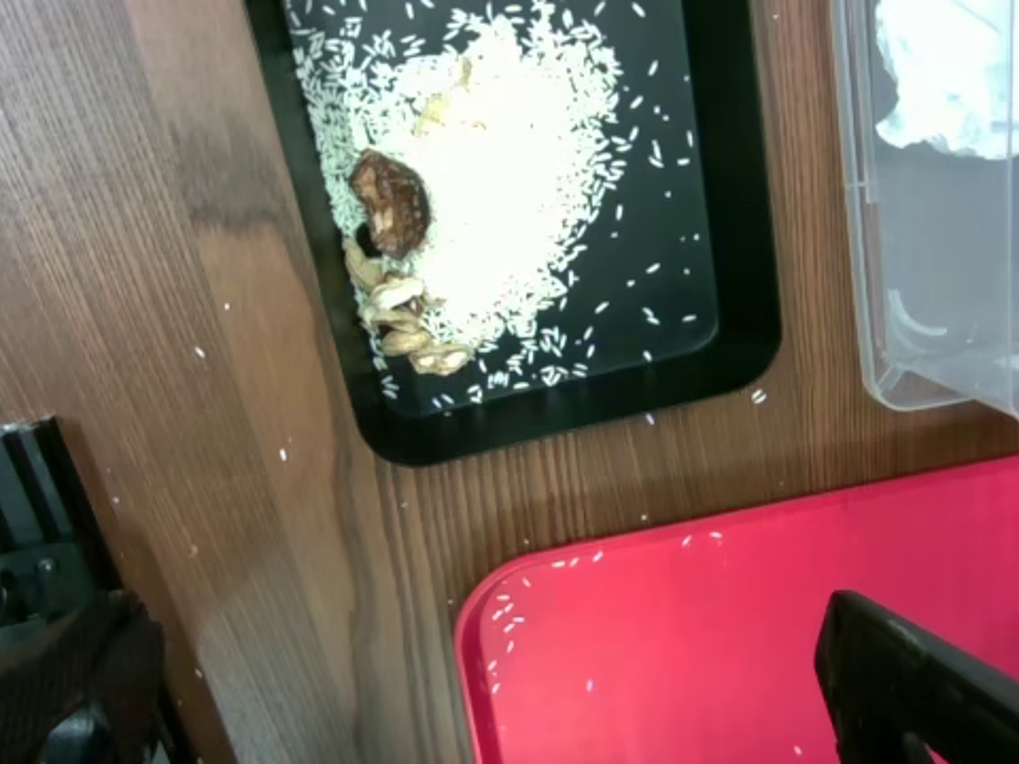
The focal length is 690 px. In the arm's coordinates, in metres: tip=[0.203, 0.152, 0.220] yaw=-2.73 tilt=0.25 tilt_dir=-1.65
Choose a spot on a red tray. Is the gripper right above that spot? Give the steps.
Red tray: pixel (637, 637)
Spot straight below the gripper: (428, 340)
Error right in the picture ≈ 0.113 m
Error up in the picture ≈ -0.168 m
Picture right, in the arm's axes = (cos(yaw), sin(yaw)) = (cos(-2.73), sin(-2.73)) = (-0.916, -0.400)
Picture up, in the arm's axes = (-sin(yaw), cos(yaw)) = (0.400, -0.916)
Move = error right × picture right + error up × picture up = 0.113 × (-0.916, -0.400) + (-0.168) × (0.400, -0.916) = (-0.171, 0.109) m
Goal = tip + move = (0.203, 0.152) + (-0.171, 0.109) = (0.032, 0.261) m
Distance to move = √((-0.171)² + 0.109²) = 0.203 m
Lined up (within 0.02 m)? 0.203 ≥ 0.02, so no
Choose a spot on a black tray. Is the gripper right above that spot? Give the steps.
Black tray: pixel (712, 353)
Spot straight below the gripper: (428, 340)
Error right in the picture ≈ 0.138 m
Error up in the picture ≈ -0.008 m
Picture right, in the arm's axes = (cos(yaw), sin(yaw)) = (cos(-2.73), sin(-2.73)) = (-0.916, -0.400)
Picture up, in the arm's axes = (-sin(yaw), cos(yaw)) = (0.400, -0.916)
Move = error right × picture right + error up × picture up = 0.138 × (-0.916, -0.400) + (-0.008) × (0.400, -0.916) = (-0.130, -0.048) m
Goal = tip + move = (0.203, 0.152) + (-0.130, -0.048) = (0.073, 0.104) m
Distance to move = √((-0.130)² + (-0.048)²) = 0.139 m
Lined up (within 0.02 m)? 0.139 ≥ 0.02, so no
